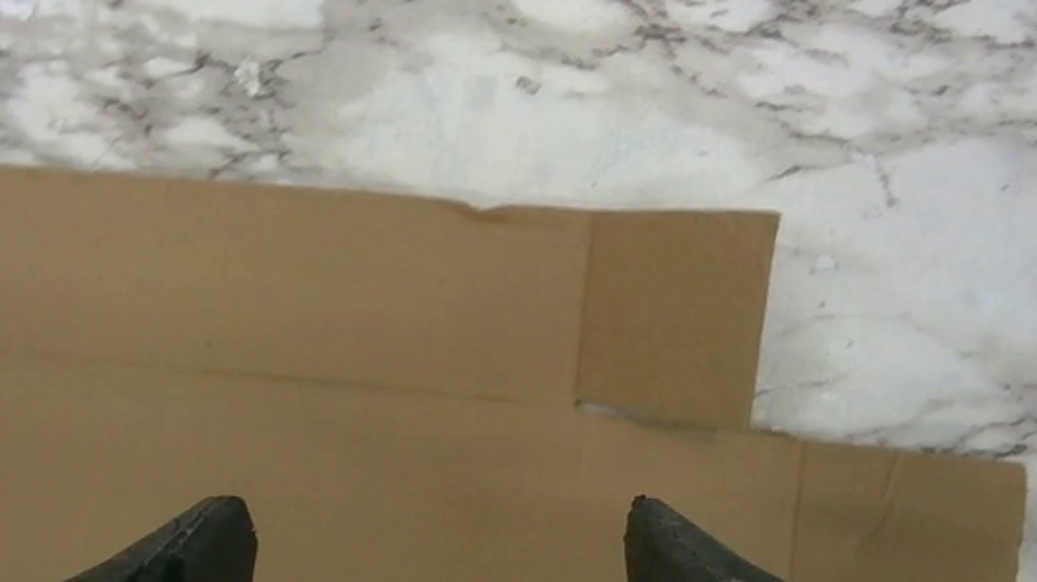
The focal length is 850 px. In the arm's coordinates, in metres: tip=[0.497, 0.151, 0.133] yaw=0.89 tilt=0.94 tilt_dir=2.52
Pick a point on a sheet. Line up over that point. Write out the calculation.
Sheet: pixel (220, 403)
Going straight down, the gripper lands at: (481, 493)
Offset right in the image ≈ -0.084 m
Offset up in the image ≈ 0.029 m
Image right, in the arm's axes = (cos(yaw), sin(yaw)) = (cos(0.89), sin(0.89)) = (0.629, 0.777)
Image up, in the arm's axes = (-sin(yaw), cos(yaw)) = (-0.777, 0.629)
Move = offset right × image right + offset up × image up = -0.084 × (0.629, 0.777) + 0.029 × (-0.777, 0.629) = (-0.075, -0.047) m
Target = tip + move = (0.497, 0.151) + (-0.075, -0.047) = (0.422, 0.104) m
Length of the move = √((-0.075)² + (-0.047)²) = 0.089 m
Already lined up (within 0.02 m)? 0.089 ≥ 0.02, so no
